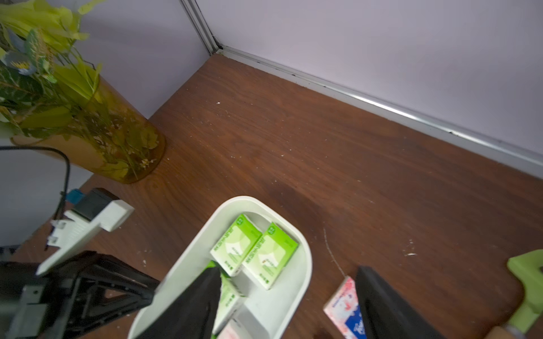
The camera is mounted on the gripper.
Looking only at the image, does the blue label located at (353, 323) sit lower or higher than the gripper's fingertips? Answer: Lower.
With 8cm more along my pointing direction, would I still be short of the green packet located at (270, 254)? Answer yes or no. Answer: Yes.
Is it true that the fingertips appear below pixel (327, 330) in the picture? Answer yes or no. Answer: No.
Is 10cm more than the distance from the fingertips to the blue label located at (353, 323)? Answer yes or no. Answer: No.
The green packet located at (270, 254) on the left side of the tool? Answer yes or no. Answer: Yes.
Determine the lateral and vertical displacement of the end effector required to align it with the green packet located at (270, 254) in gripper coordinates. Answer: Left 1.4cm, down 14.0cm.
